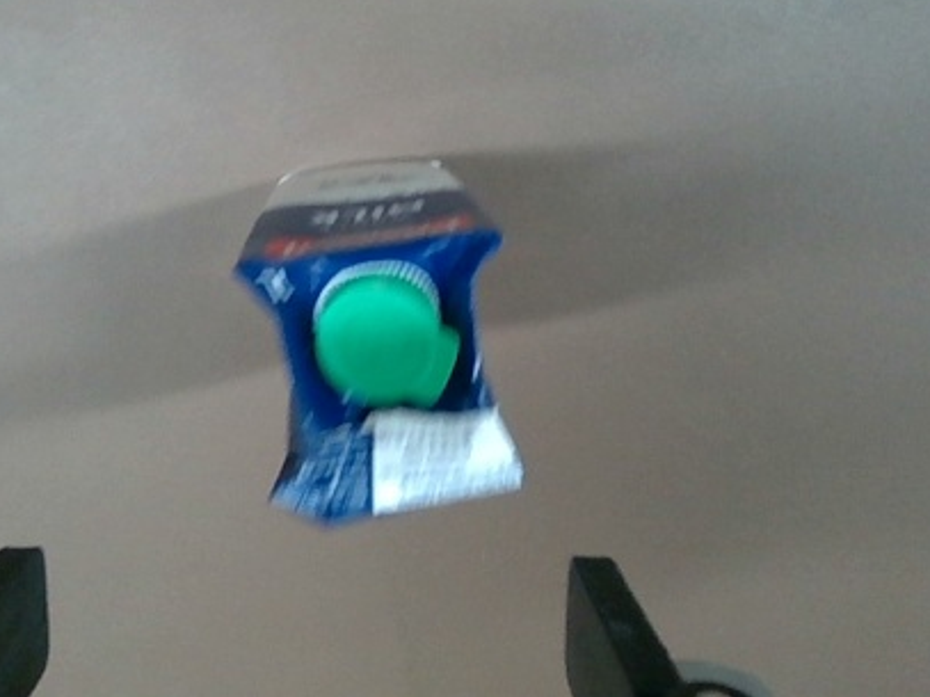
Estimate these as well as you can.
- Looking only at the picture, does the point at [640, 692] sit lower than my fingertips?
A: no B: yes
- B
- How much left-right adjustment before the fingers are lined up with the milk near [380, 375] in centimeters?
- Right by 1.4 centimeters
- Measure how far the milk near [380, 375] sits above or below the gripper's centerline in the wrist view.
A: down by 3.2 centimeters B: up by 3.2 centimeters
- B
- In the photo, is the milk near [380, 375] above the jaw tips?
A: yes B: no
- A
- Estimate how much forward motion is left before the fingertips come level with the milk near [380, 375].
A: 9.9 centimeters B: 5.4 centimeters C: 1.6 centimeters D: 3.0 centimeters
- B
